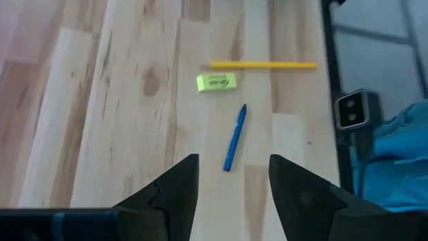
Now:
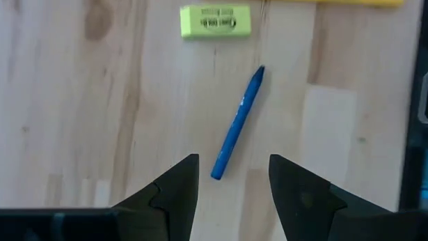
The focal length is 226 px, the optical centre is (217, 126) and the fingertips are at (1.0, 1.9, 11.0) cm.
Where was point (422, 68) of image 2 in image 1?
[334, 99]
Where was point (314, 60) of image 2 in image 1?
[274, 100]
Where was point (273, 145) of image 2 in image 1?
[257, 149]
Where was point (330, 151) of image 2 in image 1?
[292, 151]
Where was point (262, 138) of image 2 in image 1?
[251, 145]
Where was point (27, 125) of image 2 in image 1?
[113, 146]
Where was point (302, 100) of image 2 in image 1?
[270, 122]
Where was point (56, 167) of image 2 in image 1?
[129, 171]
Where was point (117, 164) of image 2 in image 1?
[165, 167]
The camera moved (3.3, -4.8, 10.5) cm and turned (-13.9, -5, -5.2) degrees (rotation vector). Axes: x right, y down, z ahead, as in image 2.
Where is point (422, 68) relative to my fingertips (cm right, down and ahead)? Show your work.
Same point in image 1: (334, 99)
Lens distortion: small
Without the rotation = (334, 99) rotated by (13.9, 5, 5.2) degrees = (373, 51)
Shift in x = 373 − 422 = -49 px
Pixels from centre = 373 − 217 = 156 px
Depth = (focal length × move right − pixels from centre × move ahead) ÷ shift = (226 × 3.3 − 156 × 10.5) ÷ (-49) = (745.8 − 1638) ÷ (-49) = -892.2 ÷ (-49) = 18.2 cm
Right of the camera ≈ 16.8 cm
Down from the camera ≈ -4.7 cm
Offset = (right, down, depth) − fingertips = (16.8, -4.7, 18.2) − (1.0, 1.9, 11.0) = (15.8, -6.6, 7.2) cm
Between the fingers? no
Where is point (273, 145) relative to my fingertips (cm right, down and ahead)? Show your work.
Same point in image 1: (257, 149)
Lens distortion: small
Without the rotation = (257, 149) rotated by (13.9, 5, 5.2) degrees = (278, 98)
Shift in y = 98 − 145 = -47 px
Pixels from centre = 98 − 126 = -28 px
Depth = (focal length × move down − pixels from centre × move ahead) ÷ shift = (226 × (-4.8) − (-28) × 10.5) ÷ (-47) = (-1084.8 − (-294)) ÷ (-47) = -790.8 ÷ (-47) = 16.8 cm
Right of the camera = (x − centre x) × depth ÷ focal length = (273 − 217) × 16.8 ÷ 226 = 4.2 cm
Down from the camera = (y − centre y) × depth ÷ focal length = (145 − 126) × 16.8 ÷ 226 = 1.4 cm
Offset = (right, down, depth) − fingertips = (4.2, 1.4, 16.8) − (1.0, 1.9, 11.0) = (3.2, -0.5, 5.8) cm
Between the fingers? no
